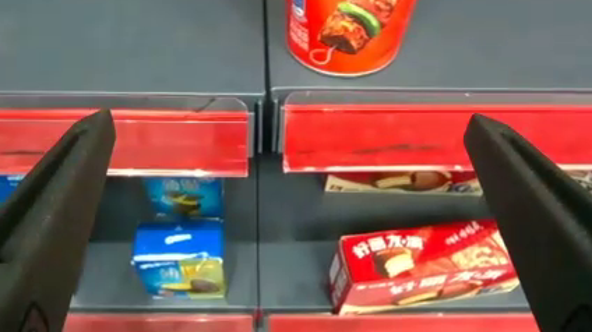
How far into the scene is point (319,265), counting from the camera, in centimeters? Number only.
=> 59.0
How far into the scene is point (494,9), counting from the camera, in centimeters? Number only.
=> 28.0
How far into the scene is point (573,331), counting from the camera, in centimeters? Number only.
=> 8.7
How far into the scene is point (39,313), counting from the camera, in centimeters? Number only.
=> 7.8
